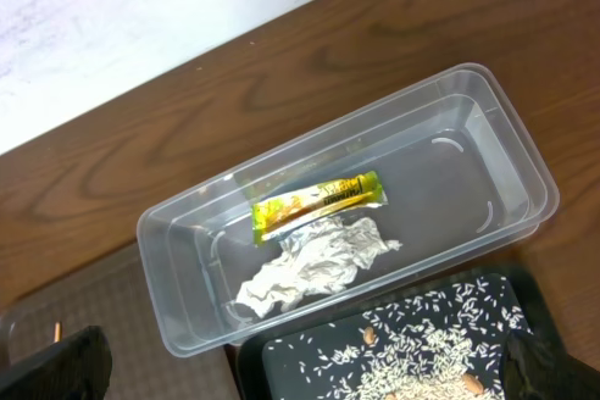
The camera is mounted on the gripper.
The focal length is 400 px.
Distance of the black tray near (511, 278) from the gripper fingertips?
The gap is 32.3 cm.
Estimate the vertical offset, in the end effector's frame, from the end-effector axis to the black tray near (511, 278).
Move the gripper 12.6 cm down.
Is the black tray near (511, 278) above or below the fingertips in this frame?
In the frame, the black tray near (511, 278) is above the fingertips.
